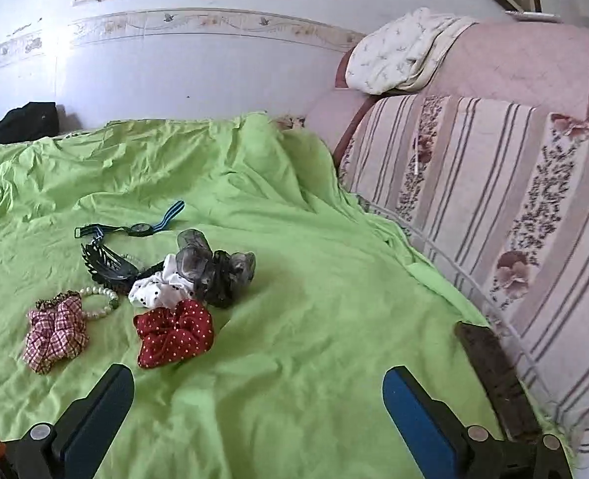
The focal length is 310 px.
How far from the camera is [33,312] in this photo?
22.8 centimetres

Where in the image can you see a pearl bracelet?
(98, 301)

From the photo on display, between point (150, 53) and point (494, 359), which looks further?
point (150, 53)

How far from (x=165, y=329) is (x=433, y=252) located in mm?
397

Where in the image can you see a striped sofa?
(510, 215)

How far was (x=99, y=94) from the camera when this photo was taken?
0.72 m

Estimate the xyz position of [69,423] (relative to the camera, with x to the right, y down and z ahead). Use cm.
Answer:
(-6.1, 4.9, 5.4)

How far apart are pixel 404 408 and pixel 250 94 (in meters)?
0.97

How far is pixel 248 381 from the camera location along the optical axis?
0.778ft

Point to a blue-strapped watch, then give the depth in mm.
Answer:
[138,229], 504 mm

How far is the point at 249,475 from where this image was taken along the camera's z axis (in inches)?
6.08

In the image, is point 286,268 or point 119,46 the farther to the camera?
point 119,46

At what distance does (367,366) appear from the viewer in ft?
0.88

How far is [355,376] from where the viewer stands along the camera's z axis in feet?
0.84

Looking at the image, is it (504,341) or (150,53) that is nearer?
(504,341)

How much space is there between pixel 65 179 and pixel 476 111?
2.541ft

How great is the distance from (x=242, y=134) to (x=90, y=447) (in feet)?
2.18

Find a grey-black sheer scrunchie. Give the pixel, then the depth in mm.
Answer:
(214, 269), 323 mm

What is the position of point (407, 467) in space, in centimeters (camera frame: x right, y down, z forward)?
(8.9, 15.9, 16.4)

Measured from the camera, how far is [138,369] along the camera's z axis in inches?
9.07

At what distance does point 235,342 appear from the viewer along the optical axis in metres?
0.28

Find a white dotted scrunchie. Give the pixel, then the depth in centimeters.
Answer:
[157, 292], 29.0 centimeters

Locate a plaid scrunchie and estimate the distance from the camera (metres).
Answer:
[56, 331], 0.220 metres
